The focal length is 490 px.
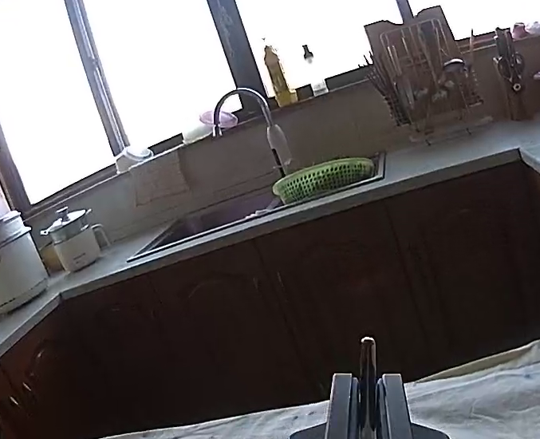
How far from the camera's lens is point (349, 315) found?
1.188 metres

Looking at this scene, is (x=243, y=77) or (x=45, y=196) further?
(x=45, y=196)

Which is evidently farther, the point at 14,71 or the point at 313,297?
the point at 14,71

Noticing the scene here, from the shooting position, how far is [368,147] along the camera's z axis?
153.4cm

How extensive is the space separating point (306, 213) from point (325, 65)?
0.743m

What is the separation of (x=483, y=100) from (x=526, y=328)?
68.9 centimetres

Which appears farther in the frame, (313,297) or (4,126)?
(4,126)

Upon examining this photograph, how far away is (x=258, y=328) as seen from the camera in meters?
1.260

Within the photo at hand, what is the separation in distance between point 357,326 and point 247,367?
335 millimetres

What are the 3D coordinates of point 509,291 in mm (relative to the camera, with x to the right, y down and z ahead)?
(568, 169, 1064)

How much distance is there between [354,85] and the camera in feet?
5.006

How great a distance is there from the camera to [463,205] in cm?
105.1

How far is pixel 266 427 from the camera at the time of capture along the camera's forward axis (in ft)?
1.626

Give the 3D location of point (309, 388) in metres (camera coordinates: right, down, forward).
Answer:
(0.098, 0.454, 1.271)

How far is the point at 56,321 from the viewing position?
134.8 centimetres

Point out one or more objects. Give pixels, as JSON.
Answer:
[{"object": "thin metal utensil", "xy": [367, 352]}]

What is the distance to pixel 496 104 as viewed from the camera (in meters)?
1.333

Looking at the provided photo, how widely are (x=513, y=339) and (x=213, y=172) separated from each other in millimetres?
1102
